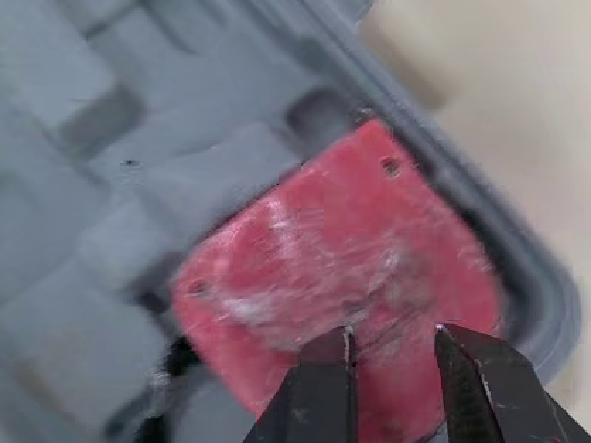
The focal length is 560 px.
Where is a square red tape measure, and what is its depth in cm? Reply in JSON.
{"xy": [320, 262], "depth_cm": 10.5}
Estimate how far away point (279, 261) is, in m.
0.10
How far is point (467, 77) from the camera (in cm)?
12.9
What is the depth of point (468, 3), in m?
0.13
